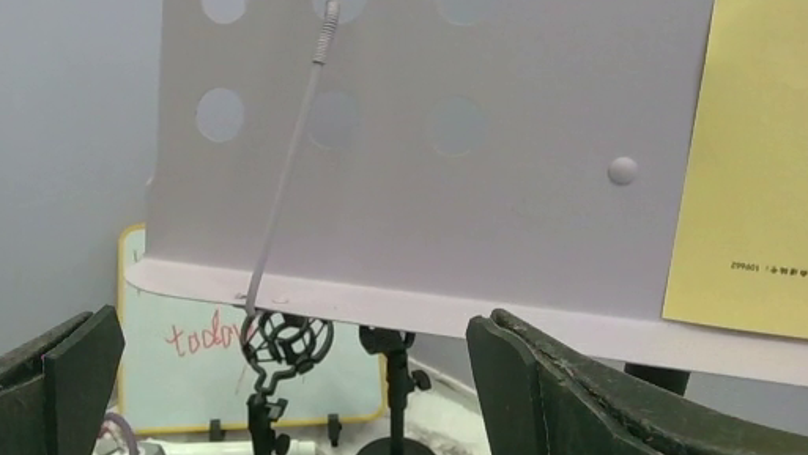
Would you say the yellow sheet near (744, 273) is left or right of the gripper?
right
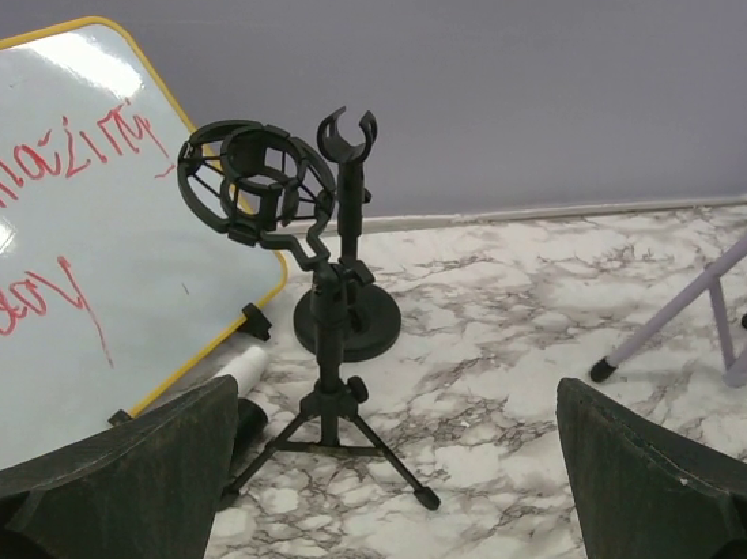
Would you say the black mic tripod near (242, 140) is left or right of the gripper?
left
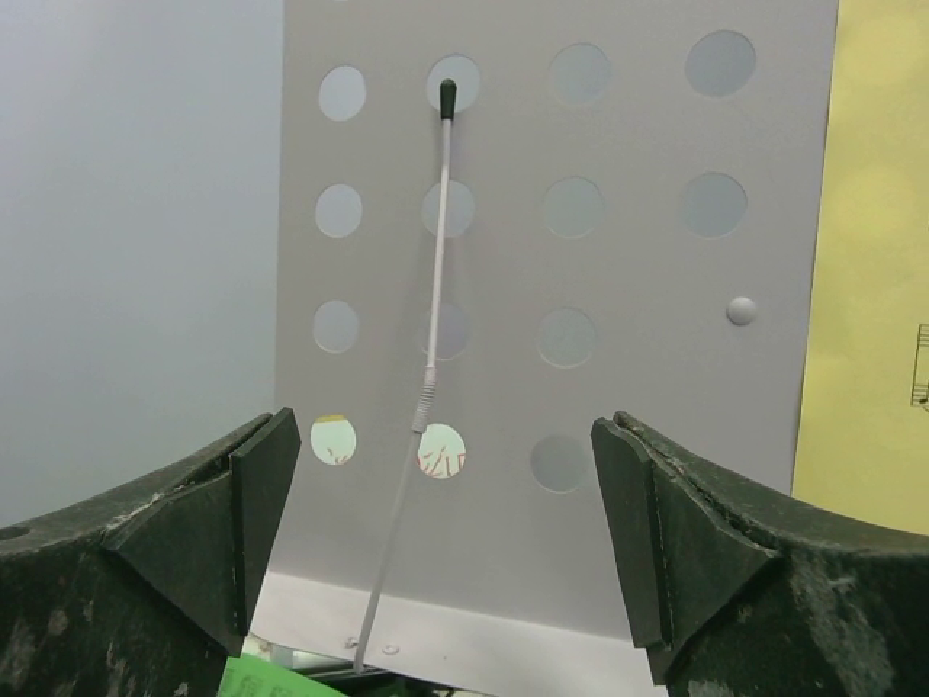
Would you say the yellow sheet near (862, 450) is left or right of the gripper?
right
